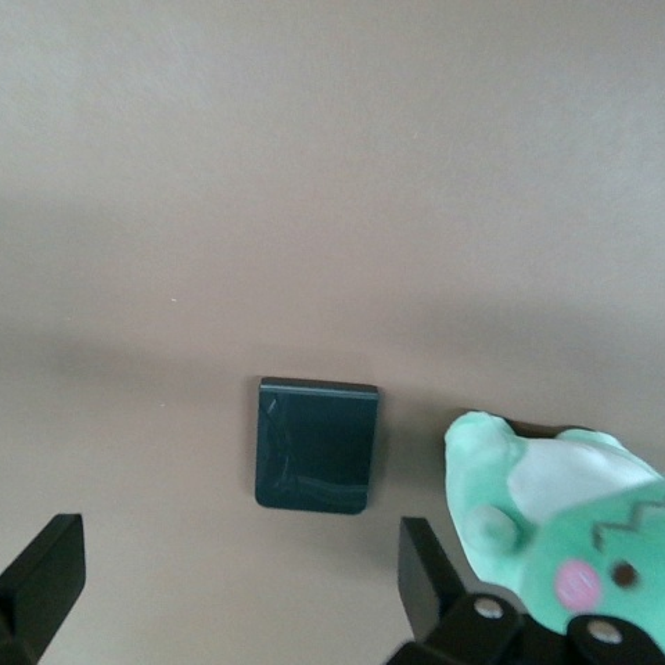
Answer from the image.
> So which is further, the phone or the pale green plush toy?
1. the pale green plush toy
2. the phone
2.
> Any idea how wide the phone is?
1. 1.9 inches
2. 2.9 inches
2.
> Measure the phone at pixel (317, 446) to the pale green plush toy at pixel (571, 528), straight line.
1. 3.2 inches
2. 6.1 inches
2.
